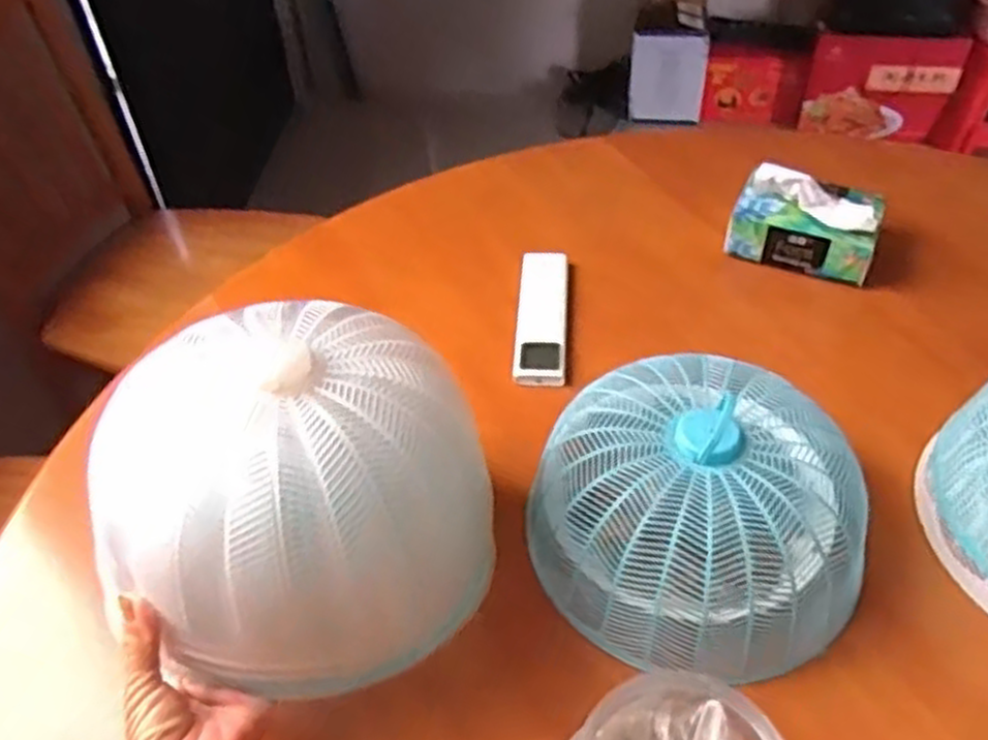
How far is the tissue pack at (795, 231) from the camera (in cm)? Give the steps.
Edges: (734, 204), (877, 243)
True size ≈ 14.6 cm
Size in pixels = √((877 - 734)² + (243 - 204)²) = 148 px
Focal length ≈ 840 px
Distance = focal length · true size / size in pixels = 840 · 14.6 / 148 = 82.9 cm
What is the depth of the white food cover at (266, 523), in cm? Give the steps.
Edges: (87, 499), (493, 499)
True size ≈ 24.5 cm
Size in pixels = 493 - 87 = 406 px
Distance = focal length · true size / size in pixels = 840 · 24.5 / 406 = 50.7 cm
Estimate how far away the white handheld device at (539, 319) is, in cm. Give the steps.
Edges: (543, 252), (539, 386)
True size ≈ 12.7 cm
Size in pixels = √((543 - 539)² + (386 - 252)²) = 134 px
Distance = focal length · true size / size in pixels = 840 · 12.7 / 134 = 79.6 cm
